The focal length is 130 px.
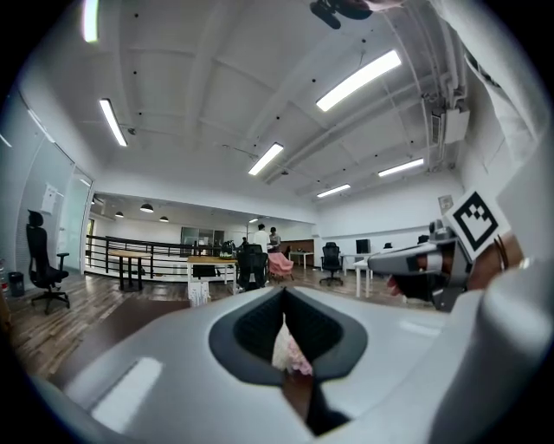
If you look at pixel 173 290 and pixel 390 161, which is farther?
pixel 390 161

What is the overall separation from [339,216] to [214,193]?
463.8cm

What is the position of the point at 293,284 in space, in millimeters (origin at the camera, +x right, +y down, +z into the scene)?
(340, 1670, 3243)

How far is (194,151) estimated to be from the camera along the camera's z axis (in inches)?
118.01

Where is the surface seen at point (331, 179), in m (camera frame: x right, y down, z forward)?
(1.765, -1.477, 4.240)

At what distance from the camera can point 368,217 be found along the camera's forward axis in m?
4.208

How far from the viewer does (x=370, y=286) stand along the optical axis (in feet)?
8.480

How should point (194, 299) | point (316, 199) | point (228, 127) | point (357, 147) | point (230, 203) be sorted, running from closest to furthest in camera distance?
point (194, 299) < point (228, 127) < point (357, 147) < point (230, 203) < point (316, 199)

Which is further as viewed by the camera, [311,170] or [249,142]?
[311,170]

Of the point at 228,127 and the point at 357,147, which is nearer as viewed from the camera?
the point at 228,127

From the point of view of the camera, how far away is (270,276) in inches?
158.51

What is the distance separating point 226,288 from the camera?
2740mm

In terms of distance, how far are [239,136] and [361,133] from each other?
287.0 centimetres

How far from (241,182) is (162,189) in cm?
226.3

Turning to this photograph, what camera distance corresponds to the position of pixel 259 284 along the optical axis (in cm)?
205.3

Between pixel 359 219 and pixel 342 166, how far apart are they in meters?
2.133

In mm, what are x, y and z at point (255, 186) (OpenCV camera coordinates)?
(-820, -1175, 4281)

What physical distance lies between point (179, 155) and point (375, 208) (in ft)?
21.246

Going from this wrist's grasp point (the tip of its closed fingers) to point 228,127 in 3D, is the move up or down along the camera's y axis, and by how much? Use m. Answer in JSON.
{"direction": "up", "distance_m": 2.193}

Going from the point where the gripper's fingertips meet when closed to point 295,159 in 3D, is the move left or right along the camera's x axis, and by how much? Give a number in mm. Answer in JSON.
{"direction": "right", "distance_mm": 424}

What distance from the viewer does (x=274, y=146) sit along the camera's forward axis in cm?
209.1

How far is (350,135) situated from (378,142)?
839mm

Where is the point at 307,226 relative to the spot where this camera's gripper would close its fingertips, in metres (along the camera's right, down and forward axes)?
(1.289, 0.186, 5.934)

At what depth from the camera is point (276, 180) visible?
4554 millimetres

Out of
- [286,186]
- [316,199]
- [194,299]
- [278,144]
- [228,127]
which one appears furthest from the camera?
[316,199]

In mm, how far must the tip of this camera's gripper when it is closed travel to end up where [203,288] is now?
641

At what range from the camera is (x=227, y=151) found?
3.197 meters
